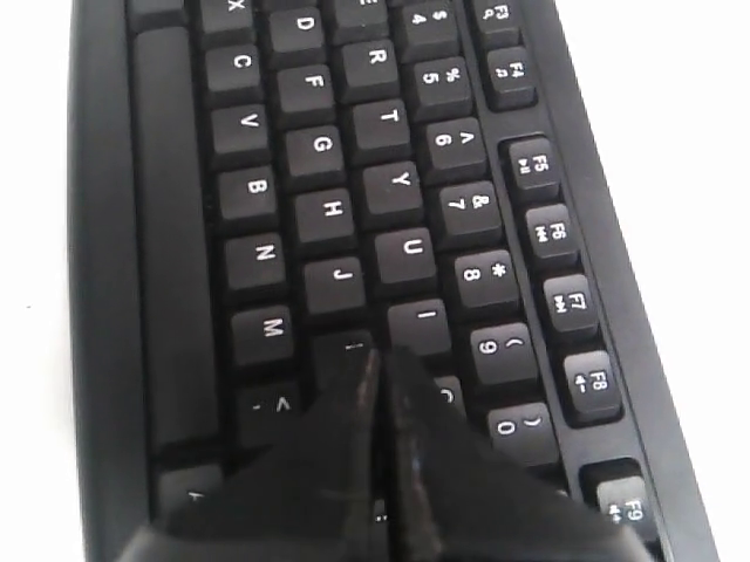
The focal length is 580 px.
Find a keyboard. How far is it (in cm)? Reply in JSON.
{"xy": [313, 182], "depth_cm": 15.4}
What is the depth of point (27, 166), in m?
0.173
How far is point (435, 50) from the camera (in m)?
0.165
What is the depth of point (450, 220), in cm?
14.9
